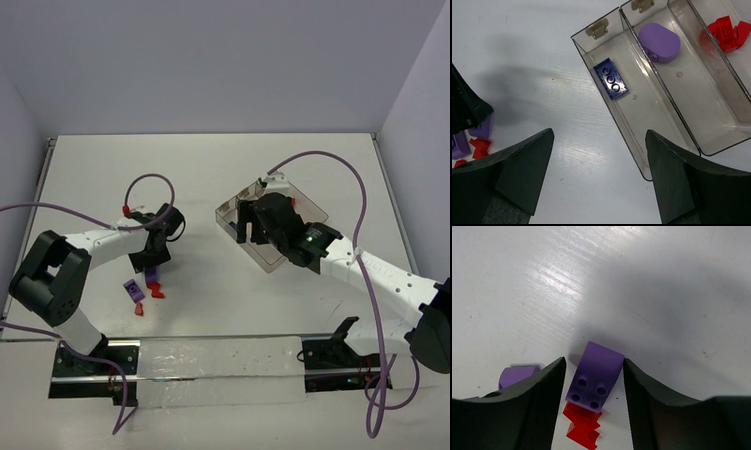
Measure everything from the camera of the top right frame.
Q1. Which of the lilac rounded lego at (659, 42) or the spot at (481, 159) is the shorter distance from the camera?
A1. the spot at (481, 159)

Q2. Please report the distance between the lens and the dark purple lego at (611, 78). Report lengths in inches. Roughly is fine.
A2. about 12 inches

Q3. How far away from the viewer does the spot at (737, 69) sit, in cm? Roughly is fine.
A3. about 27 centimetres

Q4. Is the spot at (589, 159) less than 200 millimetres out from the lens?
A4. nope

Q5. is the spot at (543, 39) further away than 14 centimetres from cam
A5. yep

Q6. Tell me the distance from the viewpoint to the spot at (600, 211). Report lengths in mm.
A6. about 305 millimetres

